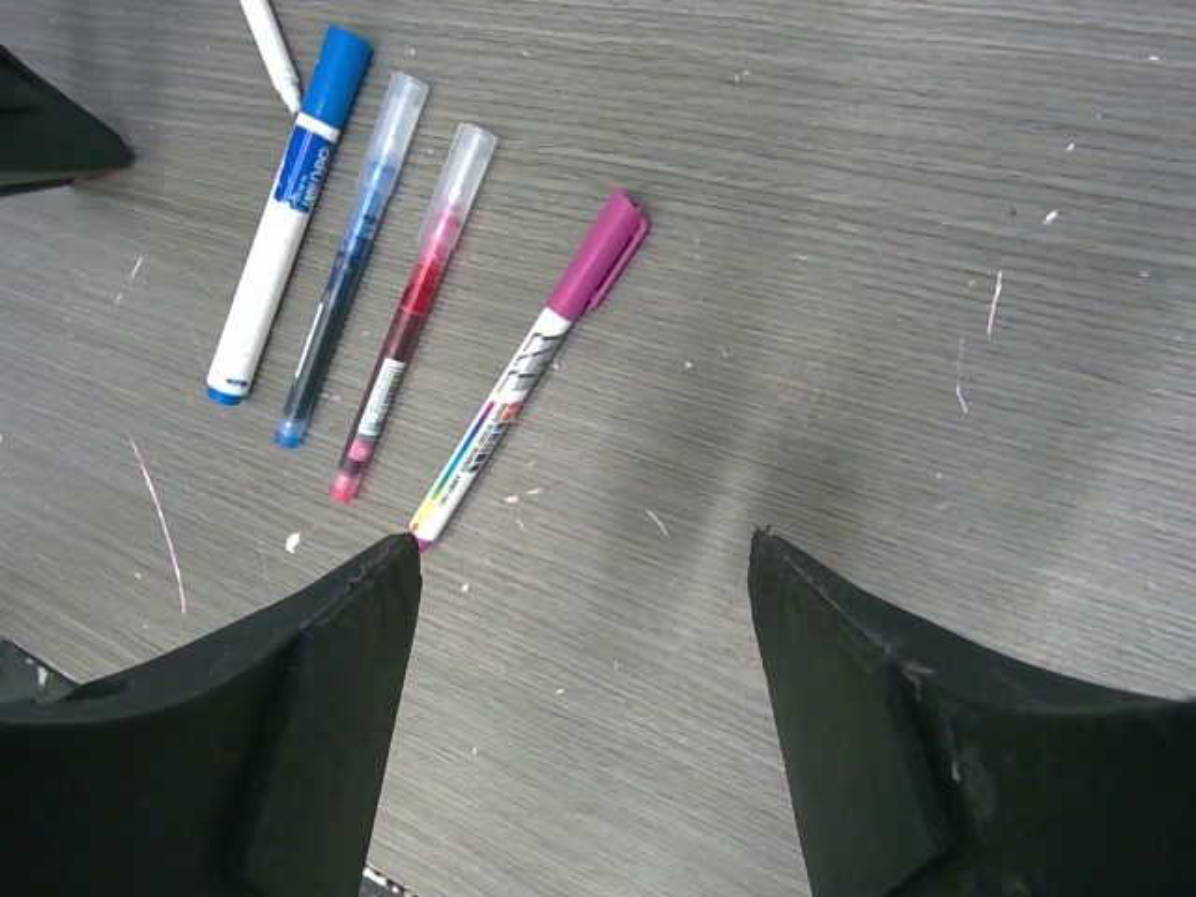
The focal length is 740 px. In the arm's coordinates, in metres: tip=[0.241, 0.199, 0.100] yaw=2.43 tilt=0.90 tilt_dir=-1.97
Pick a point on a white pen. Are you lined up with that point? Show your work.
White pen: pixel (288, 75)
Going straight down, the gripper lands at: (682, 503)
Offset right in the image ~ -0.143 m
Offset up in the image ~ 0.154 m
Image right, in the arm's axes = (cos(yaw), sin(yaw)) = (cos(2.43), sin(2.43)) = (-0.757, 0.653)
Image up, in the arm's axes = (-sin(yaw), cos(yaw)) = (-0.653, -0.757)
Move = offset right * image right + offset up * image up = -0.143 * (-0.757, 0.653) + 0.154 * (-0.653, -0.757) = (0.008, -0.210) m
Target = tip + move = (0.241, 0.199) + (0.008, -0.210) = (0.249, -0.011) m
Length of the move = sqrt(0.008**2 + (-0.210)**2) = 0.210 m
Lined up (within 0.02 m)? 0.210 >= 0.02, so no
